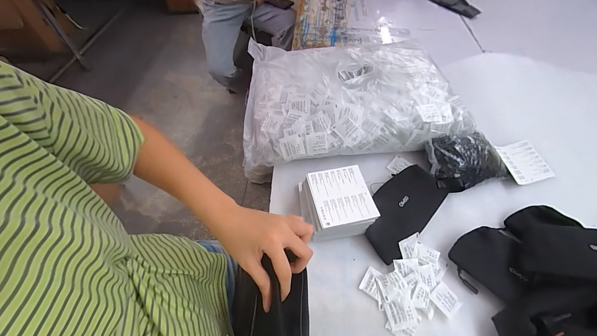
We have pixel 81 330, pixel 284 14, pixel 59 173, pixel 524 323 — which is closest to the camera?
pixel 81 330

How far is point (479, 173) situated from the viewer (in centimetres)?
48.5

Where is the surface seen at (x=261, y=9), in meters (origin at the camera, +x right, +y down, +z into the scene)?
(-0.194, -0.826, 1.346)

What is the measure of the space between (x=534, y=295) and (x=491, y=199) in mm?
182

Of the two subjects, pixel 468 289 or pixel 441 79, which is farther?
pixel 441 79

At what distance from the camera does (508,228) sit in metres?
0.45

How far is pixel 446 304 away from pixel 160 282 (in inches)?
15.65

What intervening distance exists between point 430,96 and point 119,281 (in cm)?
58.6

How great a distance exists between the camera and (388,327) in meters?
0.36

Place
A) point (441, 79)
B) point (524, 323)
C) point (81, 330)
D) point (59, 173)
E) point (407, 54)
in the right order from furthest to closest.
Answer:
point (407, 54), point (441, 79), point (524, 323), point (59, 173), point (81, 330)

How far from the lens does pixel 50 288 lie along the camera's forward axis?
0.19 meters

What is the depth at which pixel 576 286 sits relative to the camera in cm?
35.0

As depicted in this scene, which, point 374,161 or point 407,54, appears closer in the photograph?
point 374,161

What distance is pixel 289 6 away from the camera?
1314 millimetres

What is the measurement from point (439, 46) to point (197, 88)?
1712 mm

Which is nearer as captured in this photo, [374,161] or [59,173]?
[59,173]

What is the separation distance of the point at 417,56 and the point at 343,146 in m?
0.33

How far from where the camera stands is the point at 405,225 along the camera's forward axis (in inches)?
16.57

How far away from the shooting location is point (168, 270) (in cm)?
34.4

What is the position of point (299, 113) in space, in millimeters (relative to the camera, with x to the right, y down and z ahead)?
(2, -105, 499)

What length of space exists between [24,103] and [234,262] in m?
0.36

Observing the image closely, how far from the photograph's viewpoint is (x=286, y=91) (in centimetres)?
53.3

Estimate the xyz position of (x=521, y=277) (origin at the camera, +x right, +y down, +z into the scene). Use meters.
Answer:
(0.338, 0.166, 0.390)
